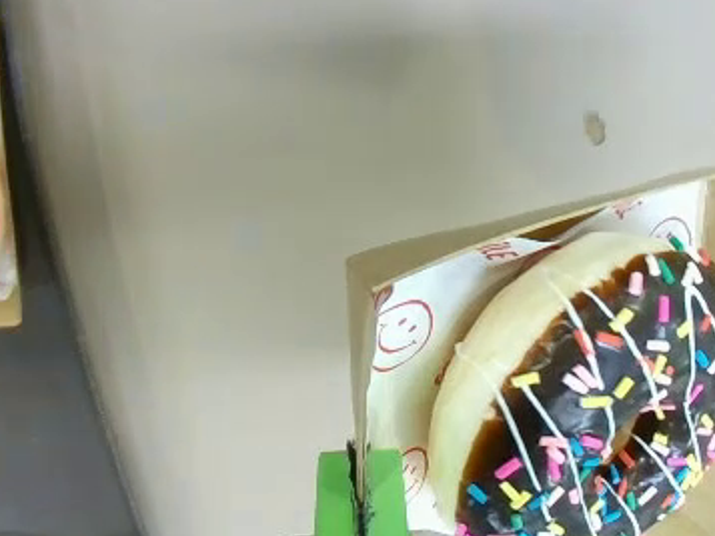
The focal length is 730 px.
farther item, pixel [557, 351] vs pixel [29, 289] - Pixel [29, 289].
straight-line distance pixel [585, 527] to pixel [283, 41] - 23.2 cm.
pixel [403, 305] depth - 15.1 cm.
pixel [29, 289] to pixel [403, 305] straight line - 25.5 cm.
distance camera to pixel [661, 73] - 32.6 cm.
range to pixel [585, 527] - 17.5 cm.
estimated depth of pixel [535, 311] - 15.7 cm.
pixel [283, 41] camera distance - 30.7 cm.
